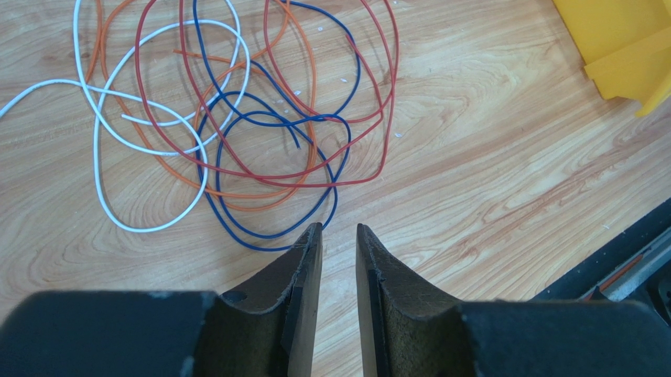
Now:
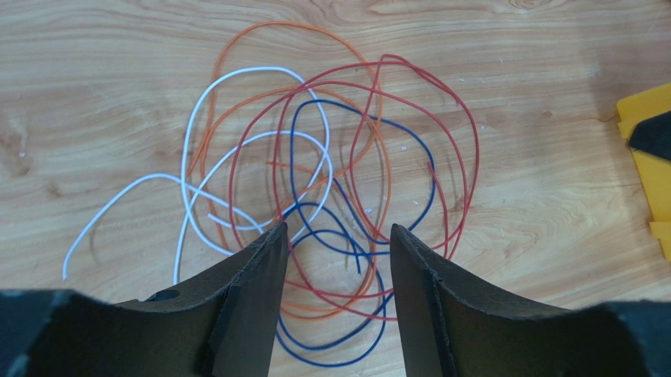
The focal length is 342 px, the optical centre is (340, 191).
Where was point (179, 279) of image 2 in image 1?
[104, 189]
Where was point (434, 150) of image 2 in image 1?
[352, 28]
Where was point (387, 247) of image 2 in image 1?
[323, 124]
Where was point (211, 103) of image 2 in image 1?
[98, 1]
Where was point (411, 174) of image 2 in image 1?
[333, 53]
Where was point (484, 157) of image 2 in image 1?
[402, 30]
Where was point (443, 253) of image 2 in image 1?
[382, 126]
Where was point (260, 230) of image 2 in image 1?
[186, 123]
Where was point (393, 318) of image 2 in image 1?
[345, 195]
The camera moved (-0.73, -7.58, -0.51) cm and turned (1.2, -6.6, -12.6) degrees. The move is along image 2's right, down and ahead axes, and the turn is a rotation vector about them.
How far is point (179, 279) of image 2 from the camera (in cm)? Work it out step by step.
Match in image 1: (104, 189)
Lens distortion: small
With the camera's turn undone = (104, 189) rotated by (-1.2, 6.6, 12.6) degrees = (163, 152)
Parallax in y = 152 − 279 = -127 px
Pixels from centre = 152 − 191 = -39 px
Depth = (focal length × move down − pixels from centre × move ahead) / parallax = (342 × (-7.58) − (-39) × (-0.51)) / (-127) = (-2592.36 − 19.89) / (-127) = -2612.25 / (-127) = 20.6 cm
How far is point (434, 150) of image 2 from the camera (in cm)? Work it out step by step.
Match in image 1: (352, 28)
Lens distortion: small
With the camera's turn undone = (352, 28) rotated by (-1.2, 6.6, 12.6) degrees = (426, 45)
Parallax in y = 45 − 150 = -105 px
Pixels from centre = 45 − 191 = -146 px
Depth = (focal length × move down − pixels from centre × move ahead) / parallax = (342 × (-7.58) − (-146) × (-0.51)) / (-105) = (-2592.36 − 74.46) / (-105) = -2666.82 / (-105) = 25.4 cm
